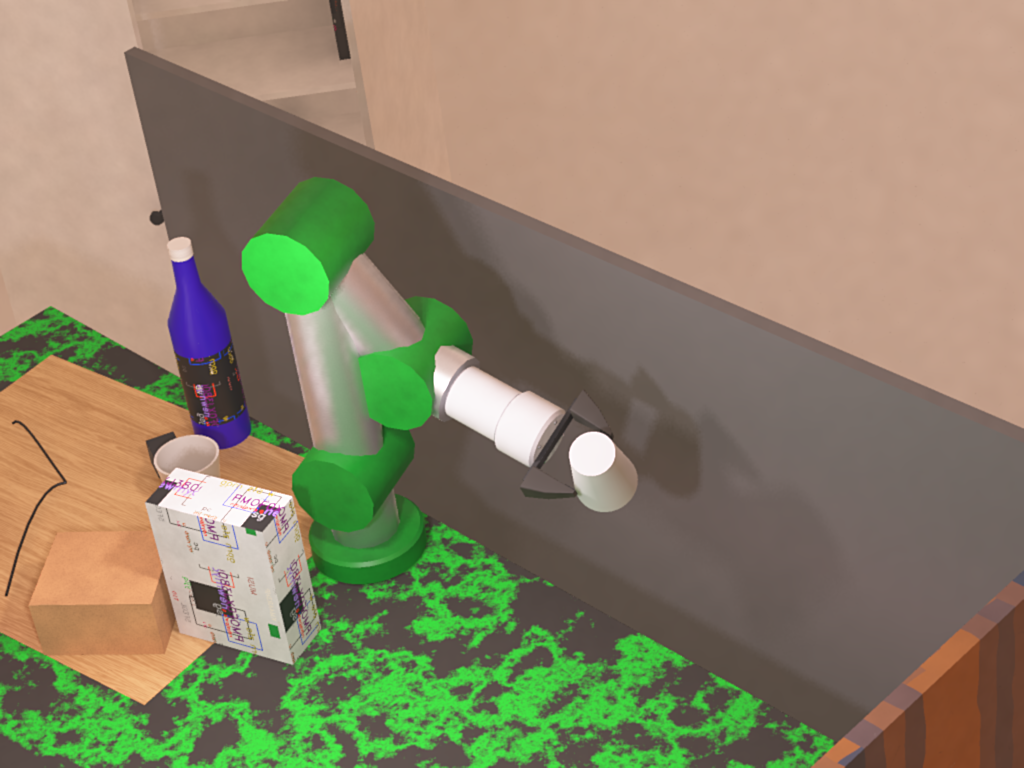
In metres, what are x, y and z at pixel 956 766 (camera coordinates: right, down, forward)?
(0.369, 0.317, 1.974)

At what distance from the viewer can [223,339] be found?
304.8 cm

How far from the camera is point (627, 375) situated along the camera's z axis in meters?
2.92

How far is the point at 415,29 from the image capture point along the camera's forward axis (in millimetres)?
4203

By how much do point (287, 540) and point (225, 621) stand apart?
15.0cm

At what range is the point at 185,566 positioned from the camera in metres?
2.77

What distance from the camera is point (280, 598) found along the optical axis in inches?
107.37

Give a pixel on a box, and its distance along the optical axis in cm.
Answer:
(103,595), 279.7 cm

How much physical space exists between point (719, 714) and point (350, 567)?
50.2 centimetres

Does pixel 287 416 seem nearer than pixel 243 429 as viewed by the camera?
No

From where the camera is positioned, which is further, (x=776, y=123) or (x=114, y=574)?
(x=776, y=123)

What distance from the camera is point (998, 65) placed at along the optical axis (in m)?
5.30

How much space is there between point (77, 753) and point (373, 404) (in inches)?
20.54

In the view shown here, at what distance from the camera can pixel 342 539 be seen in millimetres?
2887

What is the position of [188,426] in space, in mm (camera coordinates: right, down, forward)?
(-432, 57, 3181)

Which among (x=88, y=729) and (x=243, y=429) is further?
(x=243, y=429)

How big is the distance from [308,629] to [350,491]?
0.17 m

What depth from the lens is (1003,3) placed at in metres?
5.52
